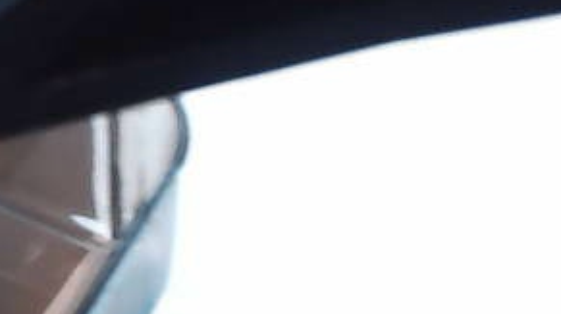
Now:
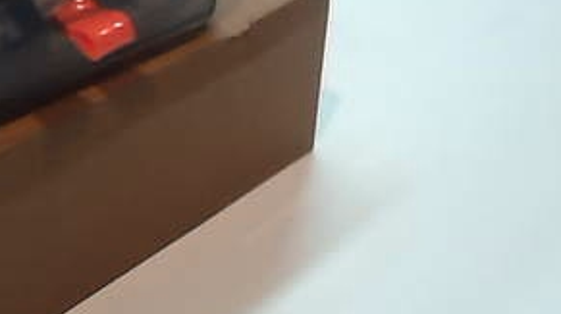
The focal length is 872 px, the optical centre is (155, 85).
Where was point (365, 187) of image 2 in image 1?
[174, 290]
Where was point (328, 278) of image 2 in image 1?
out of view
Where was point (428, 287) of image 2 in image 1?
out of view
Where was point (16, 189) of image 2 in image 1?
out of view
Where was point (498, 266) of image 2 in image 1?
out of view
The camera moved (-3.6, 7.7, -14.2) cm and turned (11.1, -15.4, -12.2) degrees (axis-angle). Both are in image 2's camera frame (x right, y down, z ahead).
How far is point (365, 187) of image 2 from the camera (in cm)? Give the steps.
Same point in image 1: (174, 290)
Lens distortion: small
Without the rotation = (174, 290) rotated by (-11.1, 15.4, 12.2) degrees = (355, 517)
Shift in y = 517 − 187 = 330 px
Pixels from centre = 517 − 85 = 432 px
Depth = (focal length × move down − pixels from centre × move ahead) ÷ shift = (872 × 7.7 − 432 × (-14.2)) ÷ 330 = (6714.4 − (-6134.4)) ÷ 330 = 12848.8 ÷ 330 = 38.9 cm
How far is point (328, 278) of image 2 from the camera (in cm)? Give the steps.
Same point in image 1: out of view, so can't triangulate
Estimated depth ≈ 34.8 cm
